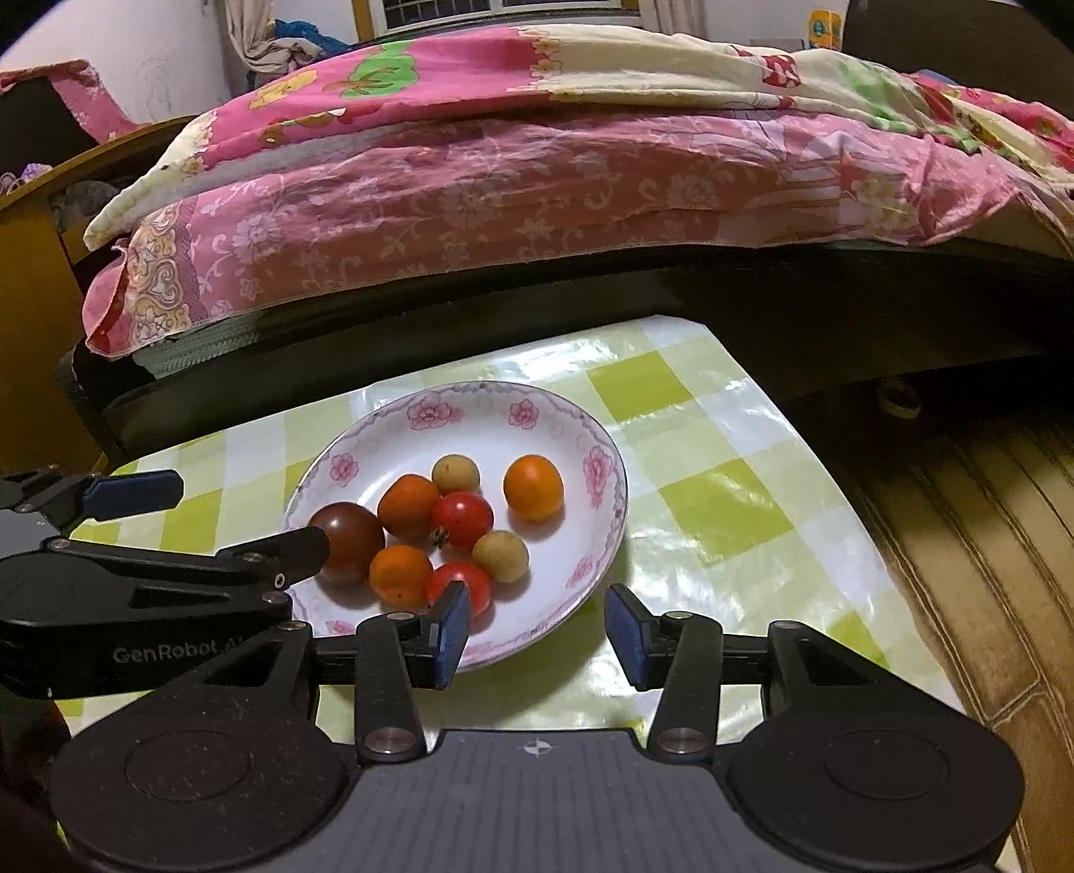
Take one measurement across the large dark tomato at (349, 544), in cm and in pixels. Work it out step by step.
Actual size ~ 4.1 cm
Endpoints: (341, 502), (357, 585)
Apparent size = sqrt((357 - 341)**2 + (585 - 502)**2) = 85 px
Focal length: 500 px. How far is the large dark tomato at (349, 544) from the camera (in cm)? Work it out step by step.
Depth = focal length * actual size / apparent size = 500 * 4.1 / 85 = 24.1 cm
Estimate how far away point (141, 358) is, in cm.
34.9
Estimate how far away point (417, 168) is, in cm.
29.7
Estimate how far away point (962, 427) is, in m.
0.616
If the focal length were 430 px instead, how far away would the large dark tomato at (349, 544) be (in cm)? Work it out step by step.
Depth = focal length * actual size / apparent size = 430 * 4.1 / 85 = 20.7 cm
